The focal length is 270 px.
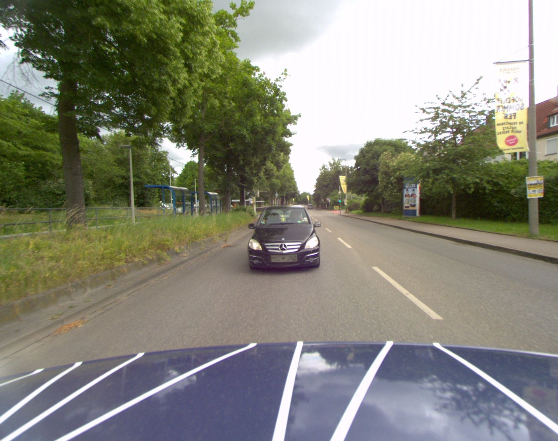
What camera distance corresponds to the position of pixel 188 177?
2384 inches

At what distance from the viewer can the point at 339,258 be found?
8283mm

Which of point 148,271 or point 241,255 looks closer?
point 148,271

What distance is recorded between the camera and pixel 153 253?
24.2 ft

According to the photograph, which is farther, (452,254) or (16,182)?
(16,182)

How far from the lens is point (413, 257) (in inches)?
322

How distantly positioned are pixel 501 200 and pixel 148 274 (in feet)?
62.3

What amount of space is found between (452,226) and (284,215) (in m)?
13.2

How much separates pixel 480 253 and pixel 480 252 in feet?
0.98

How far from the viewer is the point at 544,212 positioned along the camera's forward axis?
12533 mm

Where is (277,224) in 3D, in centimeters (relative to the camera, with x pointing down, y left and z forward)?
(10, -1, 832)

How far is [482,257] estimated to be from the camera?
805 centimetres

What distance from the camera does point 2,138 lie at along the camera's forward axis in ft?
73.0

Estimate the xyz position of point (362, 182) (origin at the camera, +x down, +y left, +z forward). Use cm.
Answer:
(-498, -1125, 3404)

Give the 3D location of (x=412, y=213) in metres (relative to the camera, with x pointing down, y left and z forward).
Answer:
(-0.64, -11.90, 22.39)

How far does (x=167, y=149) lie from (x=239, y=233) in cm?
3849

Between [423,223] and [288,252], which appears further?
[423,223]

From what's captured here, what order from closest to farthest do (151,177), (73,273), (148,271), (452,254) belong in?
(73,273)
(148,271)
(452,254)
(151,177)

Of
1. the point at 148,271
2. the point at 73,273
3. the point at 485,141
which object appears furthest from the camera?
the point at 485,141

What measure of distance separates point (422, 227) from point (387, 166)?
10.7 m

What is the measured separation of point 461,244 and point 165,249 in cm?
1090

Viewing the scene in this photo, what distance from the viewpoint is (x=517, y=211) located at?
1421cm

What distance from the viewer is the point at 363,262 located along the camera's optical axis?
24.7 feet
